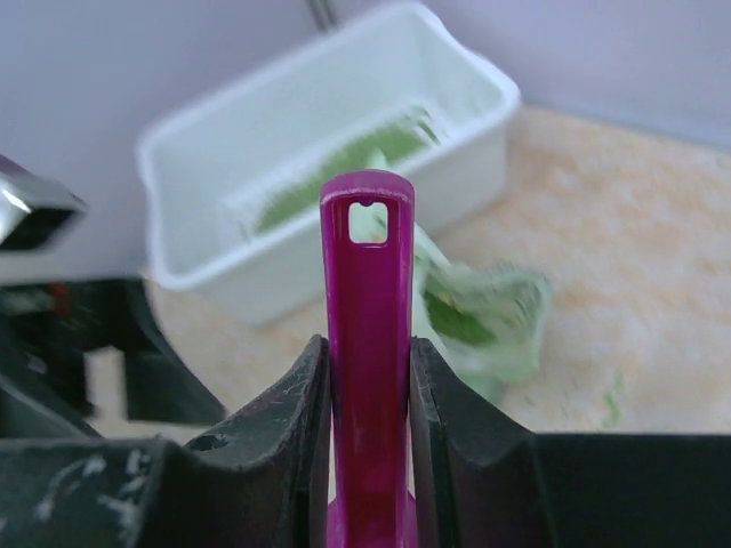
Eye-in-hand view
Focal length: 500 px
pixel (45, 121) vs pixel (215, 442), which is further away pixel (45, 121)
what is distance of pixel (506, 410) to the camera ~0.464 m
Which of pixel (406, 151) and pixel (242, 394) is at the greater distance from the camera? pixel (406, 151)
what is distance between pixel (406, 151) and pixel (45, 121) ~0.470 m
